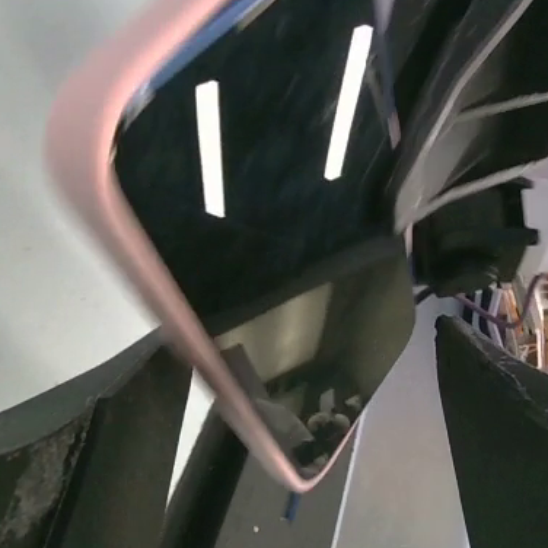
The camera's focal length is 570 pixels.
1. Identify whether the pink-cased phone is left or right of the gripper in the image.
left
